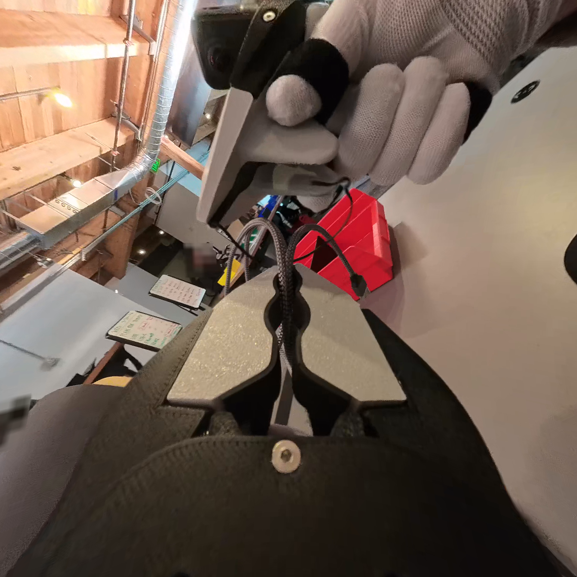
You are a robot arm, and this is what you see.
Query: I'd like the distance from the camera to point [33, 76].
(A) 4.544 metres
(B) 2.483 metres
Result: (B)
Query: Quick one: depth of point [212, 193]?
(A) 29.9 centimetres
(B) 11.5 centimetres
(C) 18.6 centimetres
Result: (B)
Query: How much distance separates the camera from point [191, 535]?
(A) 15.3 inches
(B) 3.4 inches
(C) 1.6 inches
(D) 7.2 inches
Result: (C)
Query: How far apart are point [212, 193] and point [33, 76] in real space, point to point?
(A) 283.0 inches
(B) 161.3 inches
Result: (B)
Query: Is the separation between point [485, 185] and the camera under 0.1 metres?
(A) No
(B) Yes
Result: (A)
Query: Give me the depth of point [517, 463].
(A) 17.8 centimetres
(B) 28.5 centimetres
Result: (A)
